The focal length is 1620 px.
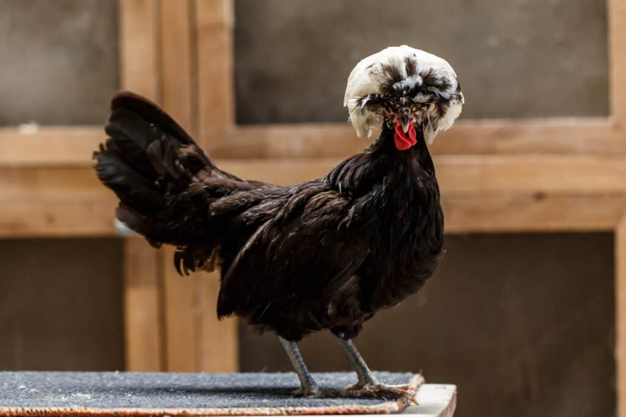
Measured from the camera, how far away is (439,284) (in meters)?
4.52

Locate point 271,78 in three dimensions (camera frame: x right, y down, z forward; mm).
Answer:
(-116, -361, 4504)

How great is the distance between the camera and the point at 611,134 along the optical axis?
4.34 m

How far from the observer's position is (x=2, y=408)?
239 centimetres

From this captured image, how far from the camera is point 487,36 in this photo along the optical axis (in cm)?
445

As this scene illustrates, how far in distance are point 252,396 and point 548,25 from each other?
2070 millimetres

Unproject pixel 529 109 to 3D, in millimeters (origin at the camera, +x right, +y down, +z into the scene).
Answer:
(596, -273, 4484)

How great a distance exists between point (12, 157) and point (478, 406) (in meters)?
1.46

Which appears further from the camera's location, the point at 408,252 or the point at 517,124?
the point at 517,124

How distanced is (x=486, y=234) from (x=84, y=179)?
1118mm

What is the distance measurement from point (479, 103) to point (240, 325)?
2.98 ft

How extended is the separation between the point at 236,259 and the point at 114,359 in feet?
6.67

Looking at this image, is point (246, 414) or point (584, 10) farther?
point (584, 10)

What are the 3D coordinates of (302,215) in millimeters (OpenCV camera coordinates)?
(-17, 11, 2523)

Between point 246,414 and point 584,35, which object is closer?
point 246,414

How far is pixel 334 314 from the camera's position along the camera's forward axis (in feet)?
8.20

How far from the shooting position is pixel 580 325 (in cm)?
451

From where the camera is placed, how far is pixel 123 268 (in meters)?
4.58

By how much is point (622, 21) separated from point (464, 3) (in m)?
0.43

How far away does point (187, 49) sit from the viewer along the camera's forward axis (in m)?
4.41

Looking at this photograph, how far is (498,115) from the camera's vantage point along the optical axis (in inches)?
176
